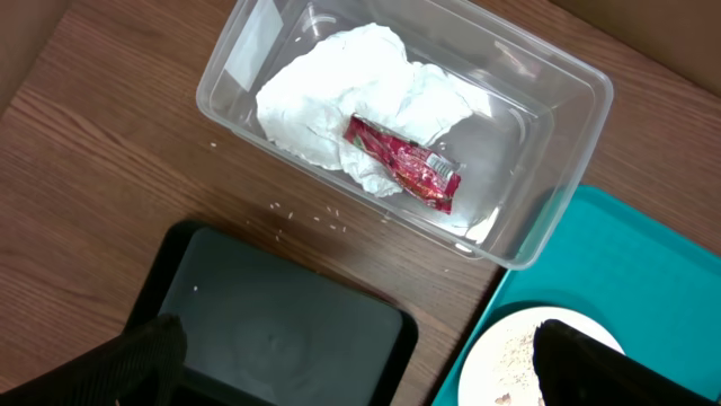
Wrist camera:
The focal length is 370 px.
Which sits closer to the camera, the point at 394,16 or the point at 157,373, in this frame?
point at 157,373

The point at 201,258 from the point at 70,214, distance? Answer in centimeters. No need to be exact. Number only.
15

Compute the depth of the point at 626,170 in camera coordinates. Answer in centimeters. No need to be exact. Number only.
42

